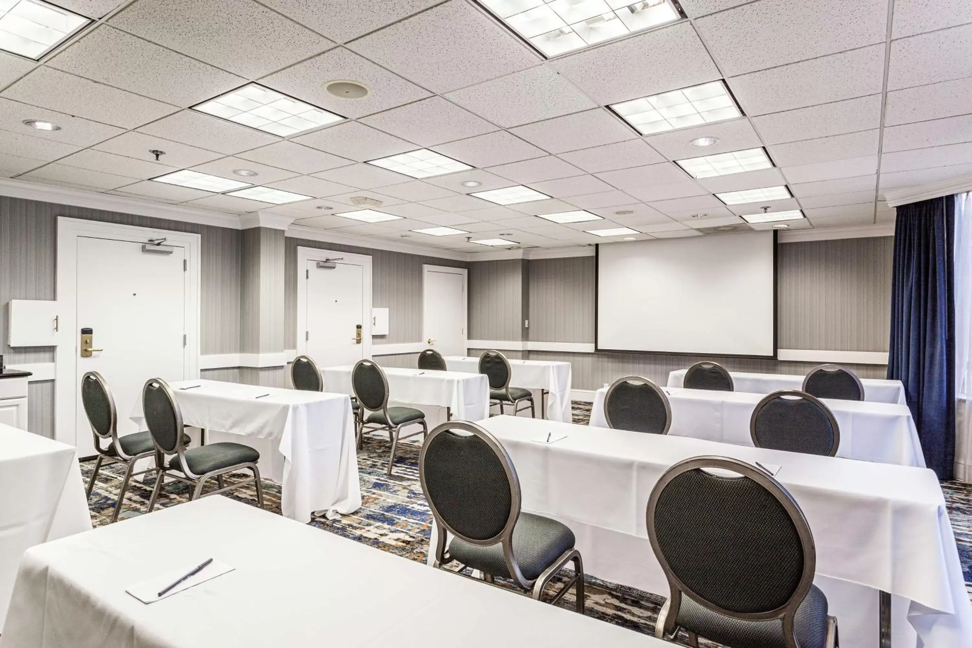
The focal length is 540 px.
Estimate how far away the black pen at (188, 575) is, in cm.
126.0
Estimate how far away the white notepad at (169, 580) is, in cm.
119.6
